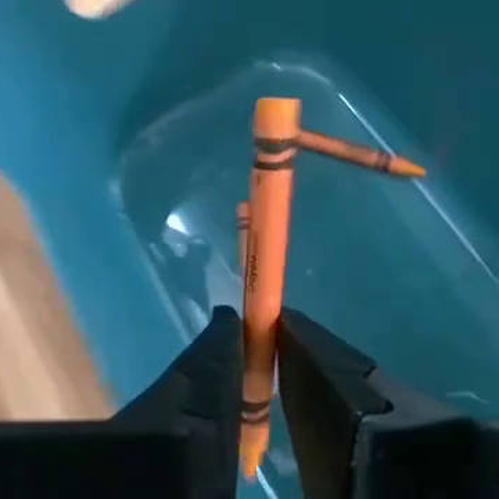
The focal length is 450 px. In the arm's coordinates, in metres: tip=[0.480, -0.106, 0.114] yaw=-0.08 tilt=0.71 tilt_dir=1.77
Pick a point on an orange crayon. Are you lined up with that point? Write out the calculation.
Orange crayon: pixel (261, 250)
Going straight down, the gripper lands at: (264, 326)
Error right in the image ≈ 0.003 m
Error up in the image ≈ 0.012 m
Image right, in the arm's axes = (cos(yaw), sin(yaw)) = (cos(-0.08), sin(-0.08)) = (0.997, -0.080)
Image up, in the arm's axes = (-sin(yaw), cos(yaw)) = (0.080, 0.997)
Move = error right · image right + error up · image up = 0.003 · (0.997, -0.080) + 0.012 · (0.080, 0.997) = (0.004, 0.012) m
Goal = tip + move = (0.480, -0.106) + (0.004, 0.012) = (0.484, -0.094) m
Distance to move = √(0.004² + 0.012²) = 0.013 m
Lined up (within 0.02 m)? 0.013 < 0.02, so yes
